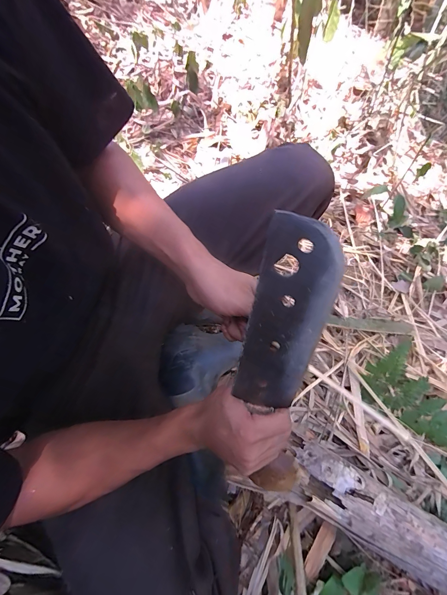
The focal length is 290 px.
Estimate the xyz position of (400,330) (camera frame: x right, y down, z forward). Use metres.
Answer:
(0.475, 0.087, 0.779)

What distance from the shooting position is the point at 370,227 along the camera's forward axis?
0.947 meters

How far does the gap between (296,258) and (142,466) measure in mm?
295

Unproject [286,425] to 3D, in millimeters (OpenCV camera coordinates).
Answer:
(70, 140, 319)

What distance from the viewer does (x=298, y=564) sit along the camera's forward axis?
0.459m

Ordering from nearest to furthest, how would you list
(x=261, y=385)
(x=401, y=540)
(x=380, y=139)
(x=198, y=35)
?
(x=261, y=385) → (x=401, y=540) → (x=380, y=139) → (x=198, y=35)

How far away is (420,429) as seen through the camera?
610 millimetres

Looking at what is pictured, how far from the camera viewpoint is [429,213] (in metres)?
1.165

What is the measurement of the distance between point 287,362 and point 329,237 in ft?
0.438

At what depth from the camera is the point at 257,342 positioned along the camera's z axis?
28.8 centimetres

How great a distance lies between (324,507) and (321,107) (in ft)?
4.367

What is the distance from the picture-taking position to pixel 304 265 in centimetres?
24.2

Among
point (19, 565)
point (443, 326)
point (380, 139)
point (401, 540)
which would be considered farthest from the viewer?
point (380, 139)

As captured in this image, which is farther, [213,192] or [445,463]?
[445,463]

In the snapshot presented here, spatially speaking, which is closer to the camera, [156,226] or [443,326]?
[156,226]

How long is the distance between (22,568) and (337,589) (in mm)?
468

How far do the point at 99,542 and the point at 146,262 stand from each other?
0.375 m

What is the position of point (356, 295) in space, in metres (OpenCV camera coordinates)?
(0.382, -0.006, 0.836)

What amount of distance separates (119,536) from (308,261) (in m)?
0.399

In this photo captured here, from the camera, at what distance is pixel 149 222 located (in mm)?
347

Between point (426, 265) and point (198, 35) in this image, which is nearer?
point (426, 265)

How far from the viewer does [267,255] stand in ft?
0.794

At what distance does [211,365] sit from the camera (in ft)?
1.887
